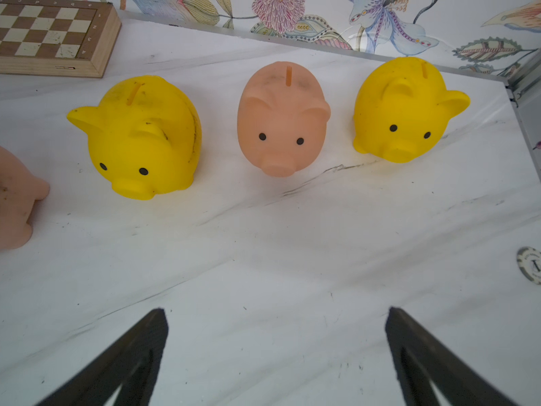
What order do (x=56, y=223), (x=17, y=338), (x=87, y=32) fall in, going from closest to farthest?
(x=17, y=338)
(x=56, y=223)
(x=87, y=32)

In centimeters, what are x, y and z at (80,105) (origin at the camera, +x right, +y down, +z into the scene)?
(-26.5, -12.7, 31.8)

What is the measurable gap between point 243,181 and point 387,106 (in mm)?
182

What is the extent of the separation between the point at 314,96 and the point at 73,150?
307 millimetres

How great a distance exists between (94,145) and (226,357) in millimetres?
217

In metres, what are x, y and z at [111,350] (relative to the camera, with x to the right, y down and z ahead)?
(-0.050, 0.043, 0.074)

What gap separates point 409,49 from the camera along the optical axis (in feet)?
1.351

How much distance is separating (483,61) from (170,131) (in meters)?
0.562

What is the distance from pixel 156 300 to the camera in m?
0.238

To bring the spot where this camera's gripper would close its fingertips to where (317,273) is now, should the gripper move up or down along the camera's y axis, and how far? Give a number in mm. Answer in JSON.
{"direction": "down", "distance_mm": 26}

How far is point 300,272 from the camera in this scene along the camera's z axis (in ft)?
0.838

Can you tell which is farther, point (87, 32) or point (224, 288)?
point (87, 32)

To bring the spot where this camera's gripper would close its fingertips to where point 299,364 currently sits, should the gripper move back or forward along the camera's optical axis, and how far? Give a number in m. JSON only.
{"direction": "forward", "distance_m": 0.128}

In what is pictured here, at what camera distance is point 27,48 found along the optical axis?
31.1 cm

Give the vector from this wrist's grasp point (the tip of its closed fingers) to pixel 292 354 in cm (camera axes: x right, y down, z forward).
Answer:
(2.0, 9.1, 13.0)

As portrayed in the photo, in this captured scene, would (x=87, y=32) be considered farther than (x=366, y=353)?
Yes

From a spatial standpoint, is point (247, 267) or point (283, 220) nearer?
point (247, 267)

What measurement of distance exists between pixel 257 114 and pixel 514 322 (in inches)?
13.63

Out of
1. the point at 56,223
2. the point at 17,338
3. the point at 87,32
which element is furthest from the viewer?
the point at 87,32

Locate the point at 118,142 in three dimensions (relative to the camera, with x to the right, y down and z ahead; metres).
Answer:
(-0.128, -0.048, 0.194)

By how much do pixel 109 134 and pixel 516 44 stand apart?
62.8 cm

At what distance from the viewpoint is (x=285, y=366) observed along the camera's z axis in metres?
0.224

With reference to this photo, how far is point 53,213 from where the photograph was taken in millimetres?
264

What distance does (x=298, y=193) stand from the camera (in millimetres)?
290

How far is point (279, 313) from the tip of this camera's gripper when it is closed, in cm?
15.5

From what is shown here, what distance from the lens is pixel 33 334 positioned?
0.730 feet

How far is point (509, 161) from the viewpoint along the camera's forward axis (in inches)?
12.79
